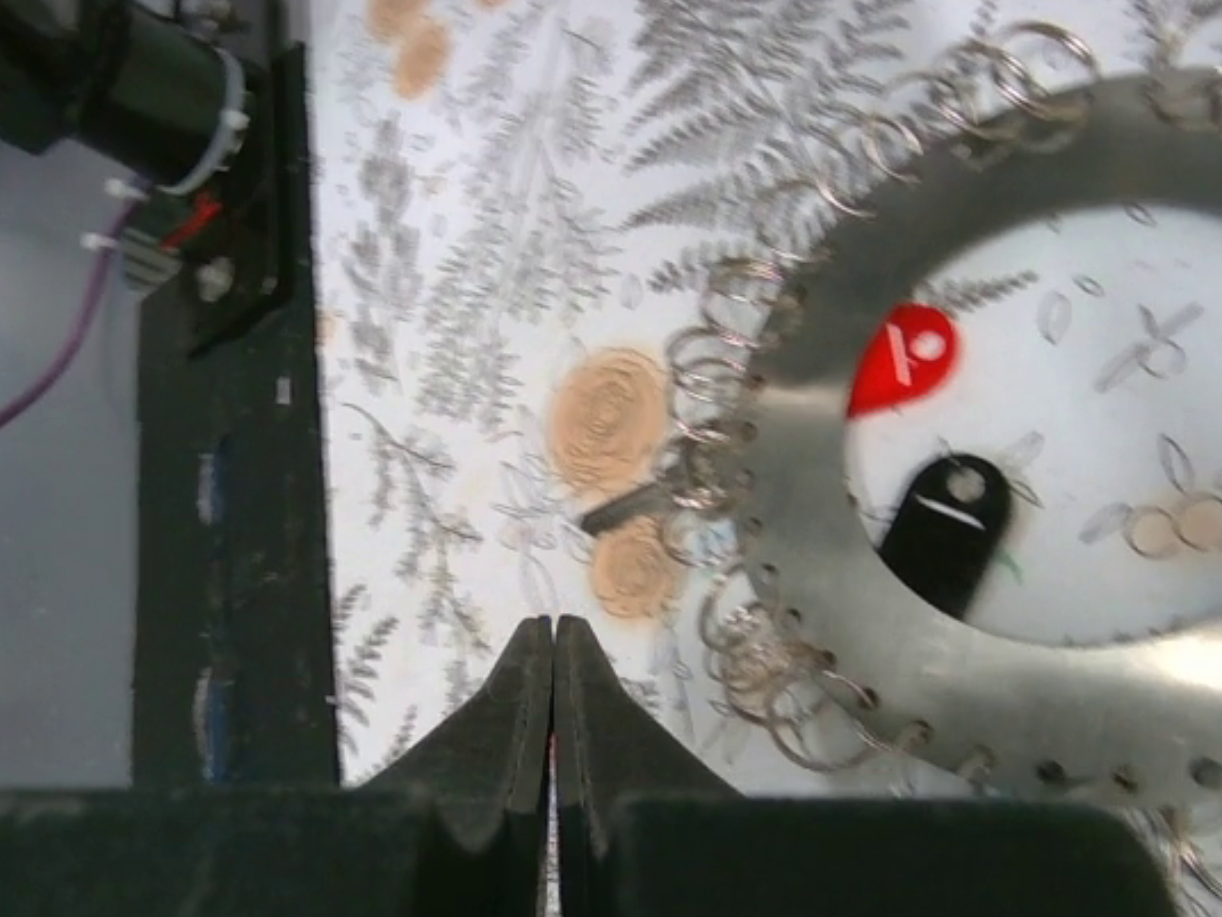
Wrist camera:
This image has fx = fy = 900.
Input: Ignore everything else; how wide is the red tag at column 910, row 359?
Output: 1.7 cm
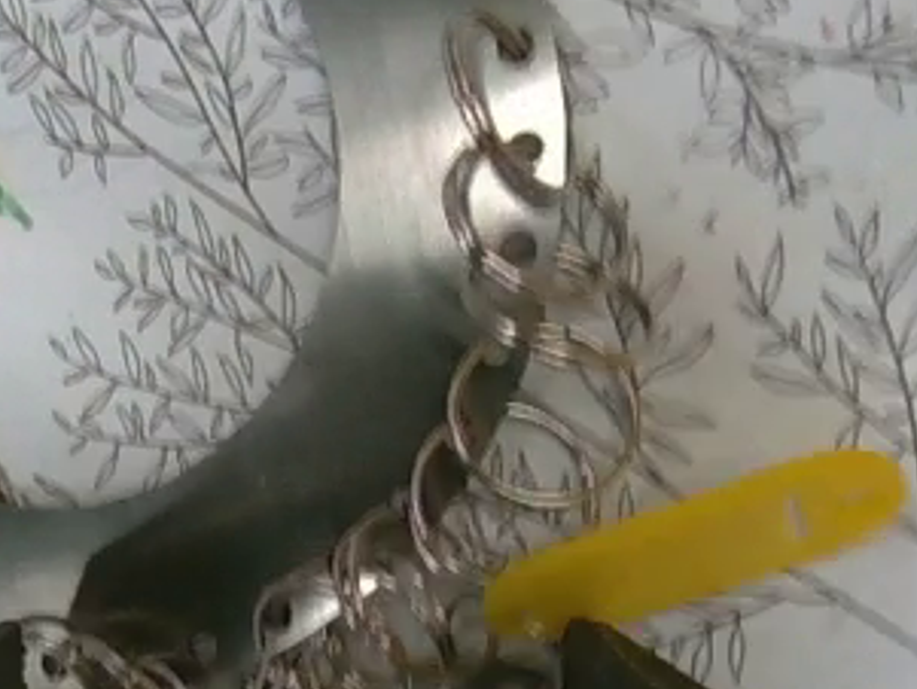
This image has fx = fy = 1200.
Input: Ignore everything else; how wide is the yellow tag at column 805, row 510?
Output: 1.2 cm
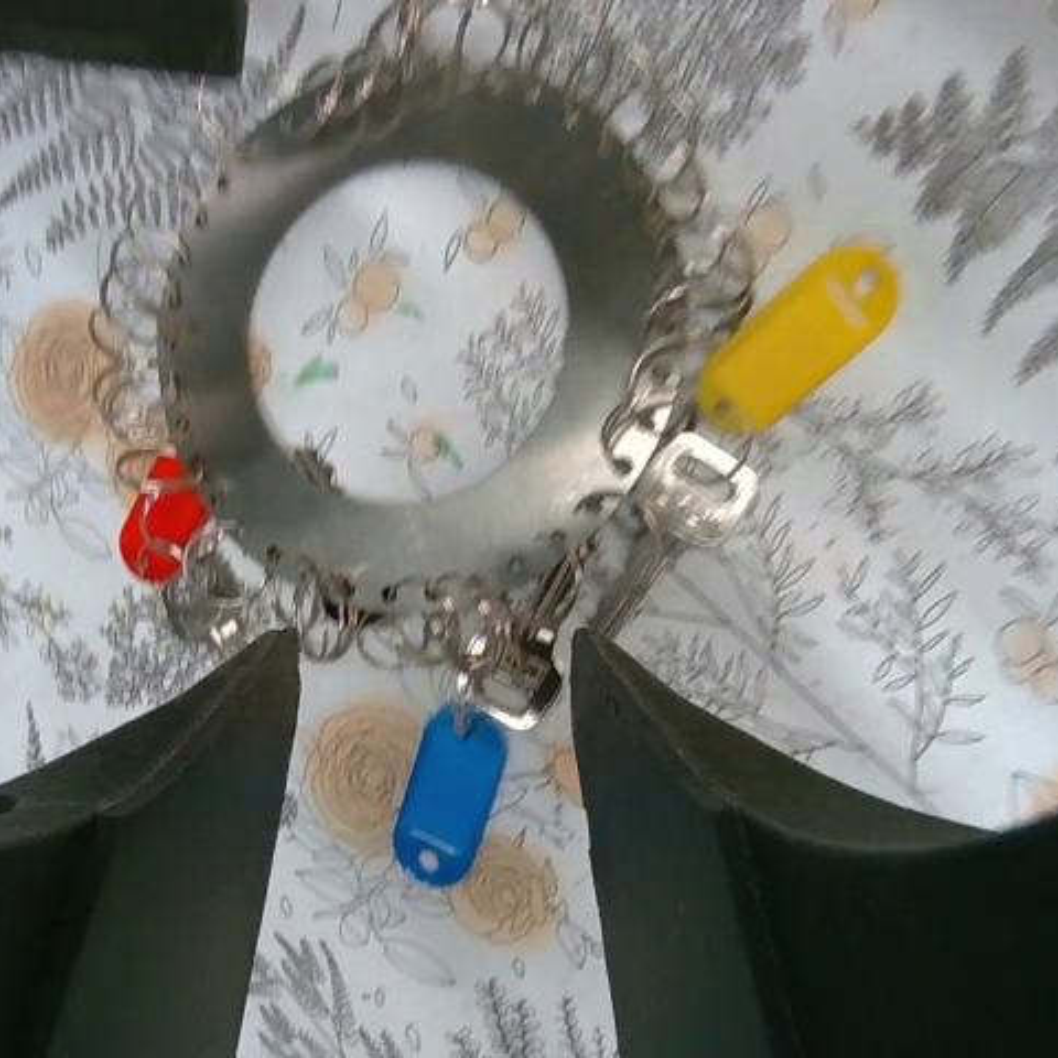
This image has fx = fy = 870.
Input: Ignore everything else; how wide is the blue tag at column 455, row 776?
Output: 2.1 cm
